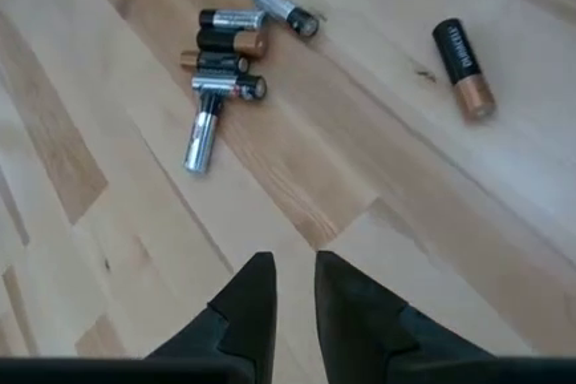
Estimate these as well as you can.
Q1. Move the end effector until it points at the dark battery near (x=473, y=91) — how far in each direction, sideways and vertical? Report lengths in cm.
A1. The gripper is lined up with the dark battery near (x=473, y=91) once it moves 8.9 cm to the right and 3.4 cm up.

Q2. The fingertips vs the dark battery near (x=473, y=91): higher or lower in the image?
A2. The fingertips are lower in the image.

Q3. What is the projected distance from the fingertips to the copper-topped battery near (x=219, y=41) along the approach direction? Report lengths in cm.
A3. Measured along the approach axis, the fingertips are short of the copper-topped battery near (x=219, y=41) by 19.4 cm.

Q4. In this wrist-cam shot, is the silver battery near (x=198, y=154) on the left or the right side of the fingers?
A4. The silver battery near (x=198, y=154) lies to the gripper's left.

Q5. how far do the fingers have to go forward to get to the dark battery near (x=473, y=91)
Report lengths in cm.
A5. The dark battery near (x=473, y=91) lies ahead of the gripper tips, along the gripper axis, by 10.1 cm.

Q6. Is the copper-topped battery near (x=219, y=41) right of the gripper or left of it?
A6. From the hand's current position, the copper-topped battery near (x=219, y=41) is to the left.

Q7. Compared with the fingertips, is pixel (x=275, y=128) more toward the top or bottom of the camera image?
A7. Pixel (x=275, y=128) is closer to the top edge than the fingertips.

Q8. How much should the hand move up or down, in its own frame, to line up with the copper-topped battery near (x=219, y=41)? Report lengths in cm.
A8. In the gripper's frame, the copper-topped battery near (x=219, y=41) sits relative to its pointing line, up or down, at 5.4 cm up.

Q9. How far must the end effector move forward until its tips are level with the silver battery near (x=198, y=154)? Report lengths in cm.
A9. The along-axis distance from the fingertips to the silver battery near (x=198, y=154) works out to 16.1 cm.

